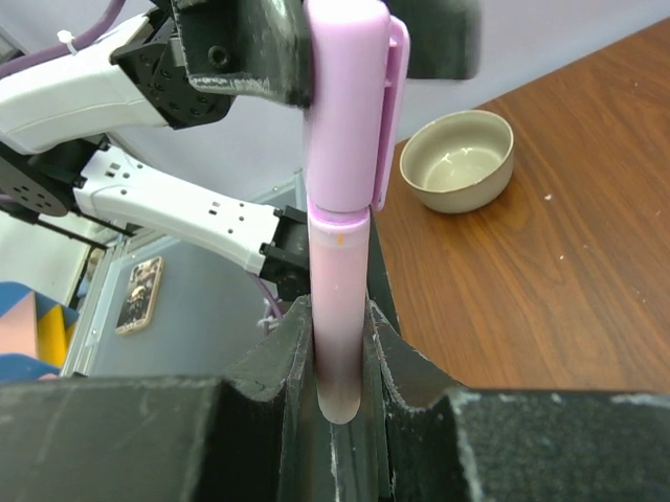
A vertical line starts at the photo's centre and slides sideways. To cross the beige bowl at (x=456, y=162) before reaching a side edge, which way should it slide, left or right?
right
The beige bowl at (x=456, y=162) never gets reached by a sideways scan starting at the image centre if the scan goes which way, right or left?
left
